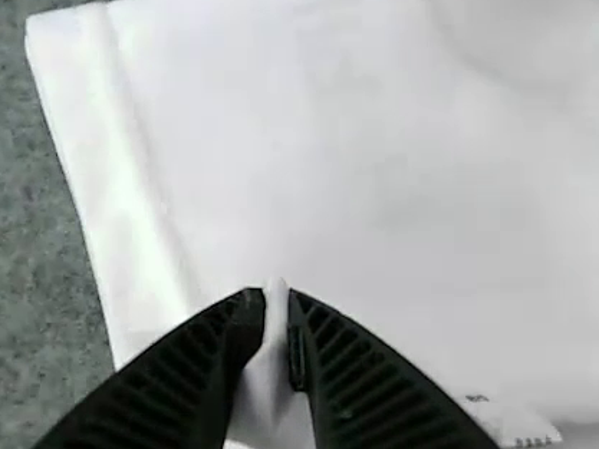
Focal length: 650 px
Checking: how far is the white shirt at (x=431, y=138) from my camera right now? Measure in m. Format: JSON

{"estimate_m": 0.176}

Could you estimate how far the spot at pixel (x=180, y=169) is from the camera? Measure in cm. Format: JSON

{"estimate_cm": 17.3}

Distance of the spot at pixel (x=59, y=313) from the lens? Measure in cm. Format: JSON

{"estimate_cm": 17.0}

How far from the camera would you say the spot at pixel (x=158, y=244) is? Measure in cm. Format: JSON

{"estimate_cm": 16.9}

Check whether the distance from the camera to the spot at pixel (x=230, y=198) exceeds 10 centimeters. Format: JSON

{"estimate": true}

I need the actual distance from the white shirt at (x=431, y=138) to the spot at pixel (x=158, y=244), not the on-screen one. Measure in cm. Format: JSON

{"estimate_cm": 7.8}

